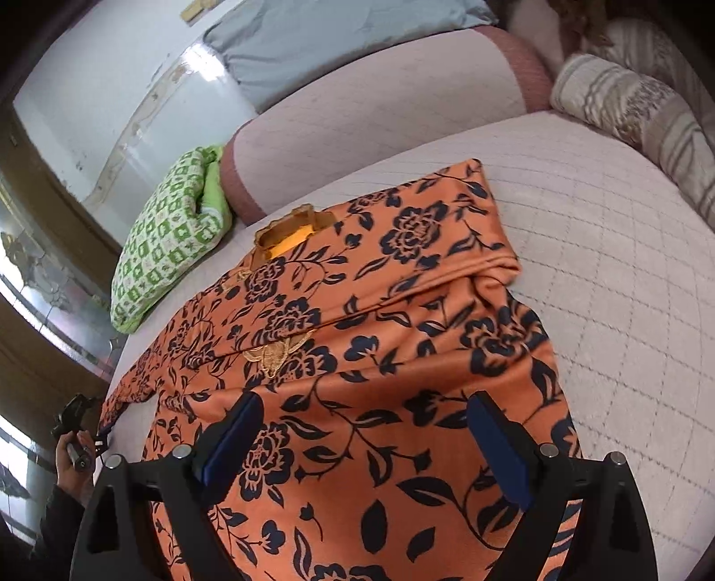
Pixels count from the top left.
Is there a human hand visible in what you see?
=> Yes, a hand can be seen at the left side.
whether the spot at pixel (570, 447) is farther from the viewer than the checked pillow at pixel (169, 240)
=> no
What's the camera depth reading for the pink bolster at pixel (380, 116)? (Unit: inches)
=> 16.6
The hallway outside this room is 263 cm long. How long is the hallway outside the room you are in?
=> The hallway is 263 cm long.
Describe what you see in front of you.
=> An orange garment with a dark floral pattern is spread out on a pale quilted surface with cushions behind it, and a hand holding a dark device reaches in from the left.
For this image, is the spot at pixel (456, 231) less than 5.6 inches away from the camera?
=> no
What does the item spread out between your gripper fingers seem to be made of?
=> It seems to be made of soft, smooth fabric.
